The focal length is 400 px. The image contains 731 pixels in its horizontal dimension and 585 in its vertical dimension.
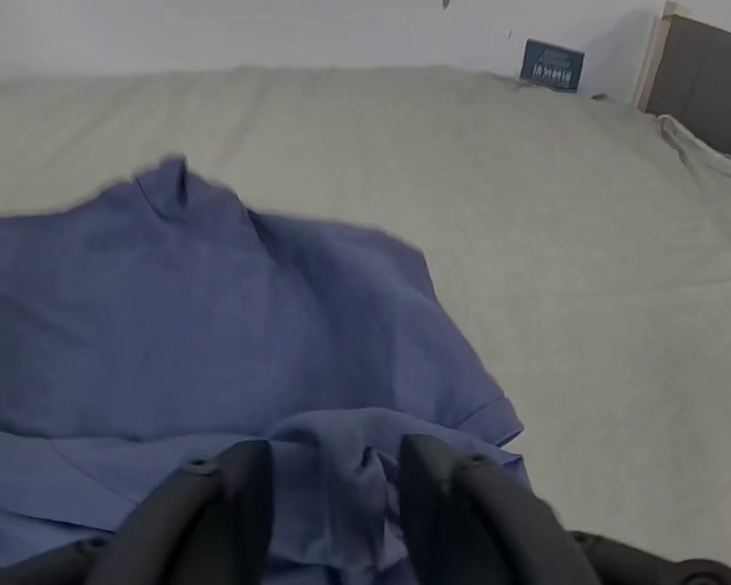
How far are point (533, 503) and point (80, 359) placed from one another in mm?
225

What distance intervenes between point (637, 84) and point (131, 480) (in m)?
1.29

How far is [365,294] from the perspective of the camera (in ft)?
0.72

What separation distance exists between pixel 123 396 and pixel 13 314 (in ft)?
0.33

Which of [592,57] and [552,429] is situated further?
[592,57]

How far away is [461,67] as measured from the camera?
839 millimetres

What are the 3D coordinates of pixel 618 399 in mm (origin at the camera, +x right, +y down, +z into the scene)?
(155, 67, 209)

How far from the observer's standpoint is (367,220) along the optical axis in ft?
1.02

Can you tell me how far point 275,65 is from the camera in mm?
797

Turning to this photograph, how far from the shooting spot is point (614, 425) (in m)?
0.20

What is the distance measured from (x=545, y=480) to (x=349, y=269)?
15.6 centimetres

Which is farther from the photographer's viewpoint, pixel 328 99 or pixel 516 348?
pixel 328 99

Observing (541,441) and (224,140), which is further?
(224,140)

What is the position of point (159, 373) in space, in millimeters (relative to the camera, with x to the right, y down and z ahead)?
(-111, 46, 196)

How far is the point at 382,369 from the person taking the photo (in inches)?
7.92

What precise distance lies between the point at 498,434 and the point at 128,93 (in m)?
0.72

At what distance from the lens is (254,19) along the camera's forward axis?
72.3 centimetres

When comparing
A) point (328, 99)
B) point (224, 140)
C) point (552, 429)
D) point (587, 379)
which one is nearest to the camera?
point (552, 429)

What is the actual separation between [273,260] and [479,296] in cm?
13.8

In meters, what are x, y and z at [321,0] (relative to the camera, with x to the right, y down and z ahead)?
(-0.088, -0.632, 0.711)

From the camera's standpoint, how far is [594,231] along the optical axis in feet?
1.09

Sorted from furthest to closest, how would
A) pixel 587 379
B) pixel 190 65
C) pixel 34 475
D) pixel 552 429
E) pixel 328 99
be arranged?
1. pixel 190 65
2. pixel 328 99
3. pixel 587 379
4. pixel 552 429
5. pixel 34 475

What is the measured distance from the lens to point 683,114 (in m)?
0.67
